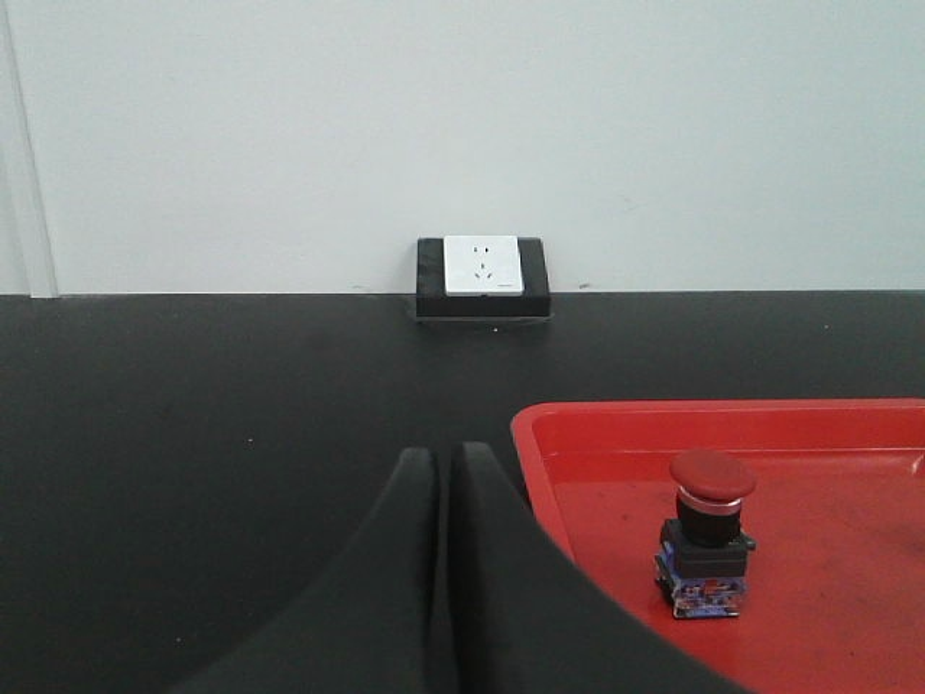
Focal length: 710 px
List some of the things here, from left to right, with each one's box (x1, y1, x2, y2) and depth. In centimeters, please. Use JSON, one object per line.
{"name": "white power socket", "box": [444, 236, 523, 296], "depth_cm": 79.9}
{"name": "red plastic tray", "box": [513, 399, 925, 694], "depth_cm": 36.5}
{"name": "red emergency stop button", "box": [669, 450, 757, 503], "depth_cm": 33.8}

